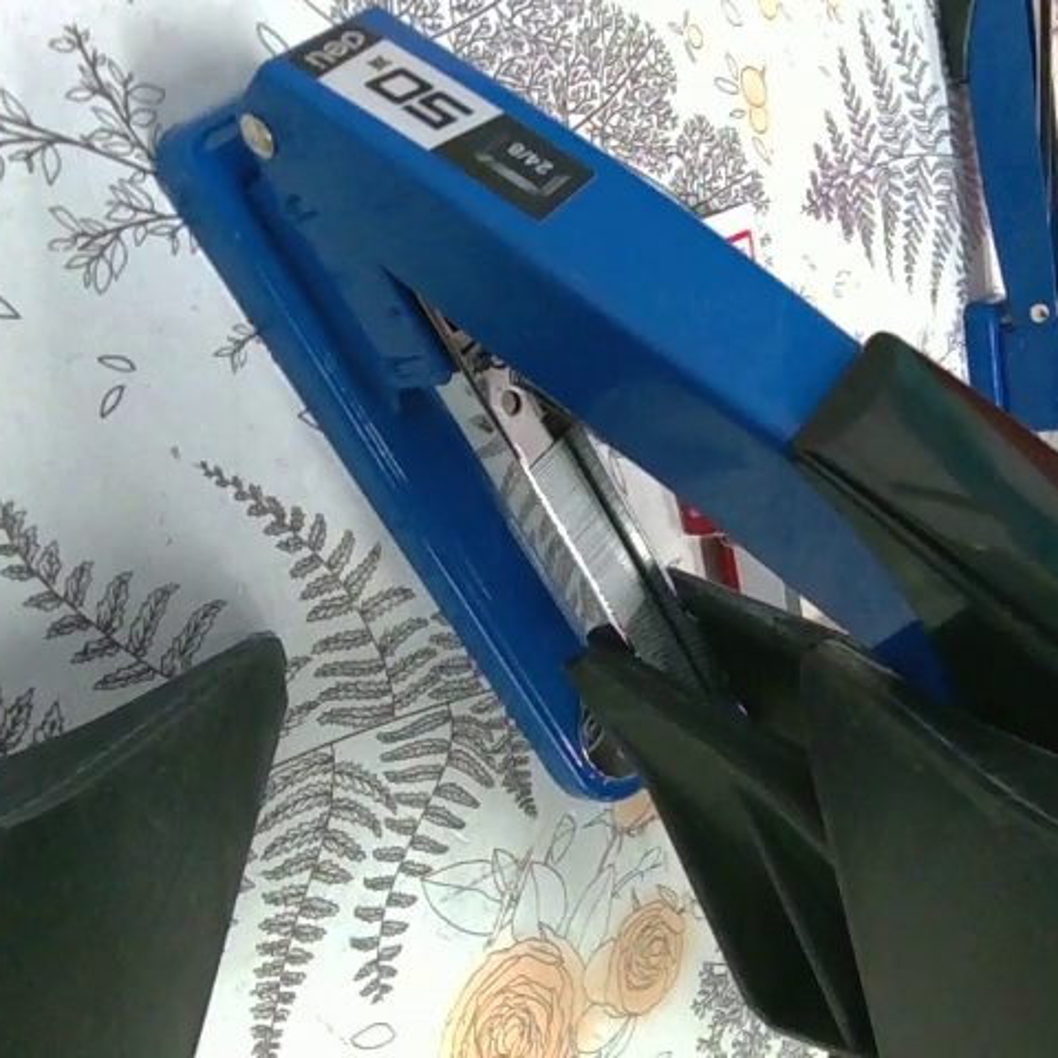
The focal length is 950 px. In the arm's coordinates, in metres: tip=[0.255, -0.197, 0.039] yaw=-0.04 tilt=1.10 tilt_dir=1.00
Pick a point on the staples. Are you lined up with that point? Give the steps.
Staples: pixel (571, 514)
Going straight down, the gripper lands at: (418, 642)
Offset right in the picture ≈ 0.009 m
Offset up in the picture ≈ 0.023 m
Picture right, in the arm's axes = (cos(yaw), sin(yaw)) = (cos(-0.04), sin(-0.04)) = (0.999, -0.040)
Picture up, in the arm's axes = (-sin(yaw), cos(yaw)) = (0.040, 0.999)
Move = offset right × picture right + offset up × picture up = 0.009 × (0.999, -0.040) + 0.023 × (0.040, 0.999) = (0.010, 0.023) m
Target = tip + move = (0.255, -0.197) + (0.010, 0.023) = (0.265, -0.174) m
Length of the move = √(0.010² + 0.023²) = 0.025 m
Lined up (within 0.02 m)? 0.025 ≥ 0.02, so no
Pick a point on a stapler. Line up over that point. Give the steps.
Stapler: pixel (591, 265)
Going straight down, the gripper lands at: (418, 642)
Offset right in the picture ≈ -0.020 m, after correcting for the viewing angle (in raw pixels, the point is right of the landing spot)
Offset up in the picture ≈ 0.052 m
Picture right, in the arm's axes = (cos(yaw), sin(yaw)) = (cos(-0.04), sin(-0.04)) = (0.999, -0.040)
Picture up, in the arm's axes = (-sin(yaw), cos(yaw)) = (0.040, 0.999)
Move = offset right × picture right + offset up × picture up = -0.020 × (0.999, -0.040) + 0.052 × (0.040, 0.999) = (-0.018, 0.053) m
Target = tip + move = (0.255, -0.197) + (-0.018, 0.053) = (0.237, -0.144) m
Length of the move = √((-0.018)² + 0.053²) = 0.056 m
Lined up already (within 0.02 m)? 0.056 ≥ 0.02, so no
